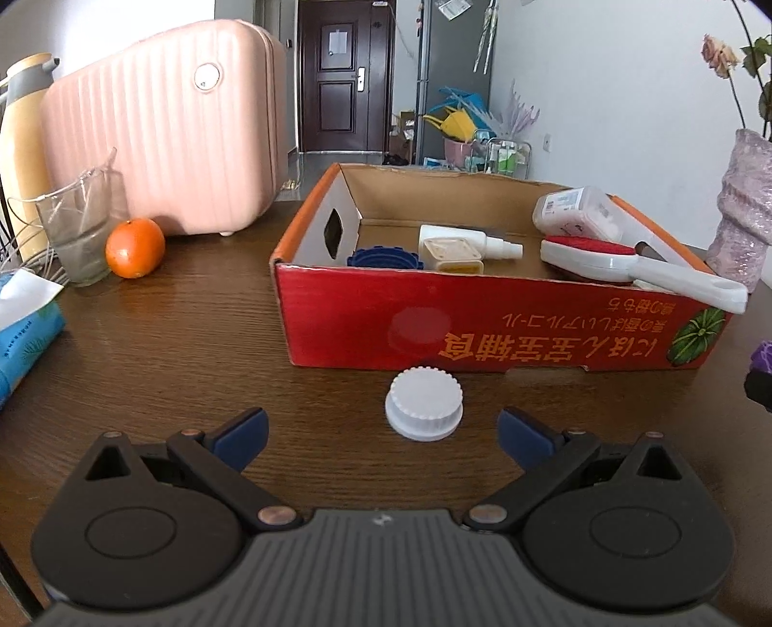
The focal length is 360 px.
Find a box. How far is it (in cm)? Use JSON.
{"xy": [518, 314], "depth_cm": 18.0}
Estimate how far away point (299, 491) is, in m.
0.15
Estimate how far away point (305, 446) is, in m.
0.17
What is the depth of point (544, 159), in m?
1.54
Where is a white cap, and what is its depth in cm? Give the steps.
Pixel: (424, 408)
Endpoints: (385, 404), (461, 404)
Size in pixels = 461 - 385 = 76 px
Physical size ~ 3.9 cm
Distance = focal length * physical size / size in pixels = 360 * 3.9 / 76 = 18.5 cm
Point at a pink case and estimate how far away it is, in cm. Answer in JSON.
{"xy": [202, 153], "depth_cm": 28.9}
